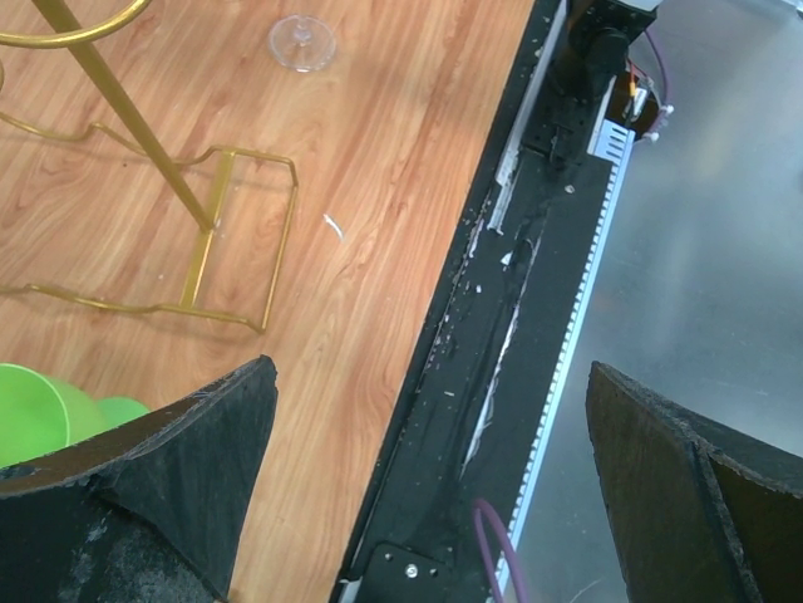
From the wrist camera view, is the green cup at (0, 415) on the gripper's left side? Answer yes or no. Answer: Yes.
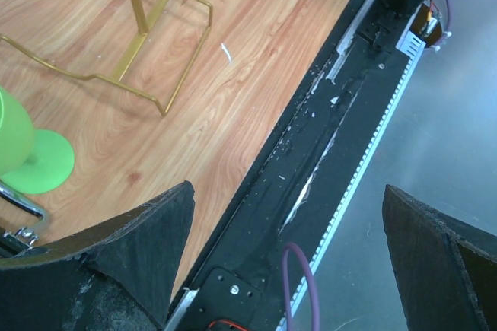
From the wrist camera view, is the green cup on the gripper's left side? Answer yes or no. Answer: Yes.
